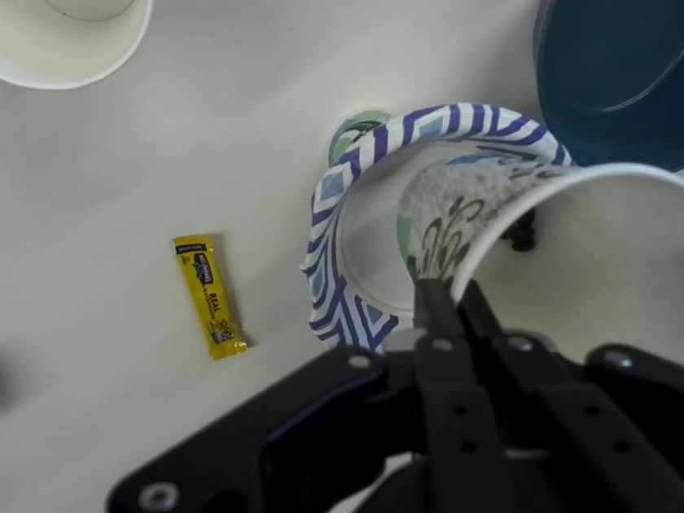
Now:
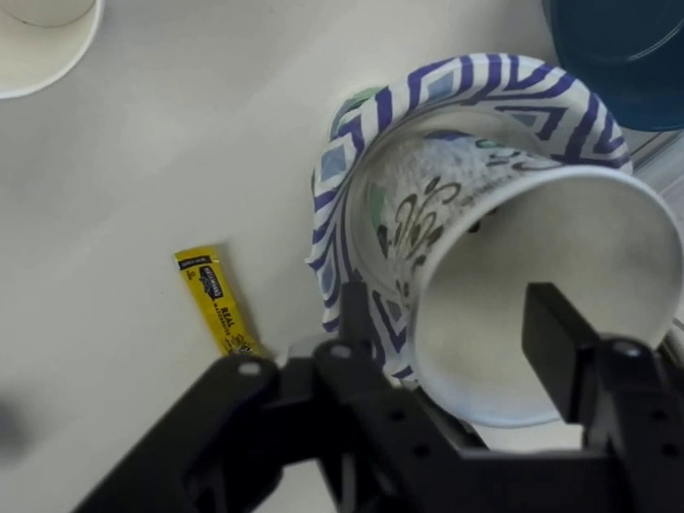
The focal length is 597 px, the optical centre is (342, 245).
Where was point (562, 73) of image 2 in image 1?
[535, 126]
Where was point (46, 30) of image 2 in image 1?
[82, 24]
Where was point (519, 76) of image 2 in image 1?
[499, 126]
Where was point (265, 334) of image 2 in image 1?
[247, 322]
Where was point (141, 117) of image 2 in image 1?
[158, 111]
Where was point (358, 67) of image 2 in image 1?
[361, 89]
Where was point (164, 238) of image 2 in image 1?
[164, 225]
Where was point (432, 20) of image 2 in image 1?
[433, 55]
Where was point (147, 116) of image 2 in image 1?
[164, 111]
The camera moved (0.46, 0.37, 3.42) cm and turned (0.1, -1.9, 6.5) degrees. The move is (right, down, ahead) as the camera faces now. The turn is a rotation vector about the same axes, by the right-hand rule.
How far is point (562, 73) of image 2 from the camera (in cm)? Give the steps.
Same point in image 1: (535, 126)
Lens distortion: small
With the camera's turn undone = (535, 126) rotated by (-0.1, 1.9, -6.5) degrees = (542, 103)
Shift in y = 103 - 73 = 30 px
Pixels from centre = 103 - 245 = -142 px
Depth = (focal length * move down - pixels from centre * move ahead) / shift = (597 * 0.37 - (-142) * 3.42) / 30 = (220.89 - (-485.64)) / 30 = 706.53 / 30 = 23.6 cm
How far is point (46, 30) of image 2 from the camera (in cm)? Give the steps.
Same point in image 1: (82, 24)
Lens distortion: small
With the camera's turn undone = (82, 24) rotated by (-0.1, 1.9, -6.5) degrees = (83, 58)
Shift in x = 83 - 46 = 37 px
Pixels from centre = 83 - 342 = -259 px
Depth = (focal length * move right - pixels from centre * move ahead) / shift = (597 * 0.46 - (-259) * 3.42) / 37 = (274.62 - (-885.78)) / 37 = 1160.4 / 37 = 31.4 cm
